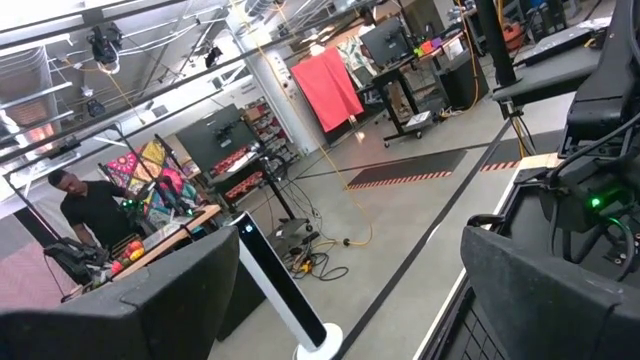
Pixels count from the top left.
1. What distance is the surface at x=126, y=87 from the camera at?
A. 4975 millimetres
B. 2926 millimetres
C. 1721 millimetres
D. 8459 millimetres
A
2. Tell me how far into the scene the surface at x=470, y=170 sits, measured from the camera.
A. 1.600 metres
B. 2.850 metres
B
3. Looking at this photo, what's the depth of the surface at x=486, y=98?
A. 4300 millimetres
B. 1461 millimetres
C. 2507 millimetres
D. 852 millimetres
A
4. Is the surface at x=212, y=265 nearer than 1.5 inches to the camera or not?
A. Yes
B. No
B
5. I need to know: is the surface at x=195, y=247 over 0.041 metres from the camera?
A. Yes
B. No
A
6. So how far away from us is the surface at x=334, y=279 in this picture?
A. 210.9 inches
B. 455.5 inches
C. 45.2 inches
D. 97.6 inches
D
